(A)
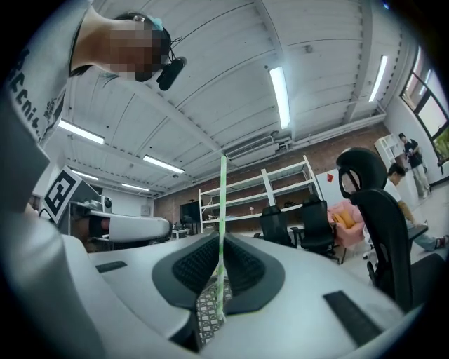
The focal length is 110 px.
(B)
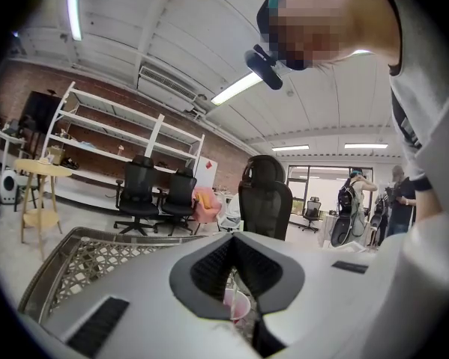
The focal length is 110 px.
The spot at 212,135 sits 2.89 m from the camera.
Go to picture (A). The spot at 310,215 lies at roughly 1.30 m from the camera.
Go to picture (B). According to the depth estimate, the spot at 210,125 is 2.58 m from the camera.
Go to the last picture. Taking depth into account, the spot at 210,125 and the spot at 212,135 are 0.33 m apart.
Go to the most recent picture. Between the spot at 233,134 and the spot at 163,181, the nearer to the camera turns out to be the spot at 163,181.
